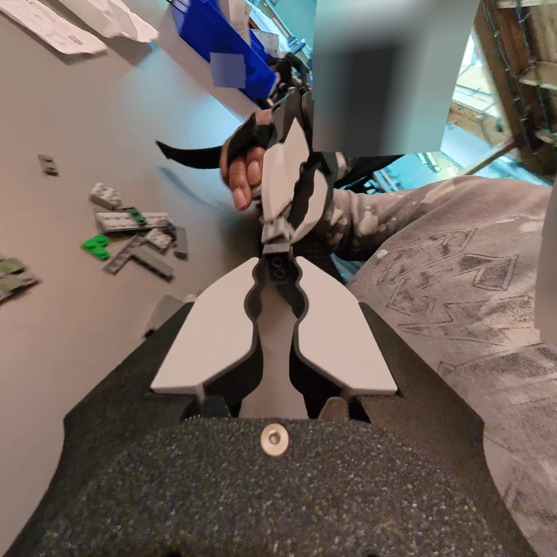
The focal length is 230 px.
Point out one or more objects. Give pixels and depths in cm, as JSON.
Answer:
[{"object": "blue bin", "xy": [223, 39], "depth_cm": 62.1}, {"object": "dark brick", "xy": [278, 268], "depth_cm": 14.1}, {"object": "grey table", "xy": [75, 120], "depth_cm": 21.9}]

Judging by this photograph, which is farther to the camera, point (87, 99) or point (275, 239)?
point (87, 99)

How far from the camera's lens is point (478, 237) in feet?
0.860

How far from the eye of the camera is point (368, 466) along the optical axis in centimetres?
4.5

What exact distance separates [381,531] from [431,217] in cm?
36.1

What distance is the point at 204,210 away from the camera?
0.929 feet

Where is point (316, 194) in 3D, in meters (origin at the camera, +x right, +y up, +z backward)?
(0.032, 0.071, -0.198)

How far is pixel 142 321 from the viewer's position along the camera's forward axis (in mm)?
168

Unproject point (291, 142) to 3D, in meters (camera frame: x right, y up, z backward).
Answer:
(0.010, 0.100, -0.172)

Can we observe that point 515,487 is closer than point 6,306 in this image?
No

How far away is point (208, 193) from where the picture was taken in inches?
12.06

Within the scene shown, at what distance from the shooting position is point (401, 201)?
38.1cm

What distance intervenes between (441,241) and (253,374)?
0.302 metres

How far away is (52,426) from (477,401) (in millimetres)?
275

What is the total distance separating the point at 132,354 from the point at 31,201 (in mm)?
169

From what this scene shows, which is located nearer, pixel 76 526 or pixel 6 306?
pixel 76 526

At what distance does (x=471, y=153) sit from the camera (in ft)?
15.123

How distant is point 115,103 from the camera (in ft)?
0.890
